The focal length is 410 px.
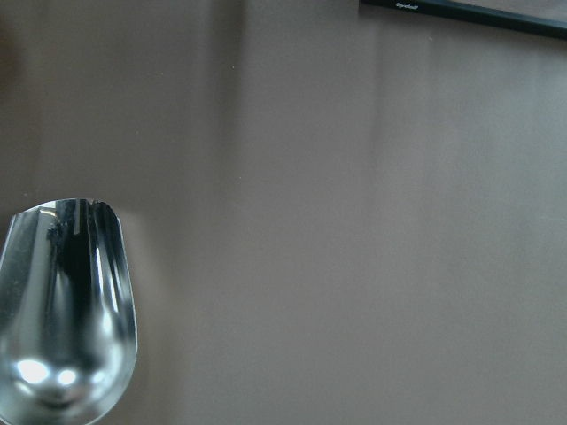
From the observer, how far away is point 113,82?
0.940 ft

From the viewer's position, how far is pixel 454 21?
0.305 m

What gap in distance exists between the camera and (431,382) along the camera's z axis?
1.032 ft

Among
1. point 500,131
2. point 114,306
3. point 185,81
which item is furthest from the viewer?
point 500,131

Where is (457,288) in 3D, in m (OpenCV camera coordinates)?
(0.132, 0.059, 0.313)

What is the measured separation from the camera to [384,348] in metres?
0.310

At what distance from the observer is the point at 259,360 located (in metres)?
0.302

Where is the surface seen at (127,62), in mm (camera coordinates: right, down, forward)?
(-110, -104, 287)

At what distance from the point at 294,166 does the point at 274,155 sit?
17 millimetres

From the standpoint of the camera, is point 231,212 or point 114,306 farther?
point 231,212

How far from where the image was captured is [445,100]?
30.7 centimetres

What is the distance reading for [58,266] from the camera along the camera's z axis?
0.267m

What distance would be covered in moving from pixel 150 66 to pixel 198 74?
0.110 feet

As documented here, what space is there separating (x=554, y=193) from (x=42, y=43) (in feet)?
1.284

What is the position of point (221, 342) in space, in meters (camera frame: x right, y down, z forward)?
(-0.046, 0.096, 0.299)

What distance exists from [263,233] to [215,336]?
0.083 m

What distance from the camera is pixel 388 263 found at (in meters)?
0.308

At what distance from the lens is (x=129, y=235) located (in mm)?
291

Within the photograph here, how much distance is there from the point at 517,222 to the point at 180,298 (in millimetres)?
261

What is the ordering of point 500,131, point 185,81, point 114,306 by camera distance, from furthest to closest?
point 500,131 > point 185,81 > point 114,306

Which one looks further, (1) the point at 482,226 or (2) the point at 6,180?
(1) the point at 482,226

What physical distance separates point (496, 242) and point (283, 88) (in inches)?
7.85

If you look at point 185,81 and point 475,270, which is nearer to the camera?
point 185,81
